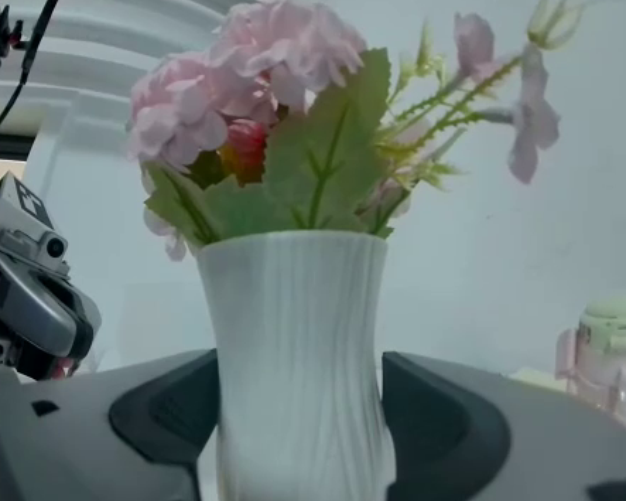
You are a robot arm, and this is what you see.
Question: Does this frame include the white ribbed vase? Answer yes or no.
Answer: Yes.

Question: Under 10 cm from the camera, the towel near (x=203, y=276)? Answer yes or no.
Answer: This photo doesn't show any towel.

Question: In terms of depth, which comes first from the camera: pixel (x=486, y=183) or pixel (x=106, y=237)? Answer in a sentence.
Answer: Of pixel (x=106, y=237) and pixel (x=486, y=183), the one nearer the lens is pixel (x=486, y=183).

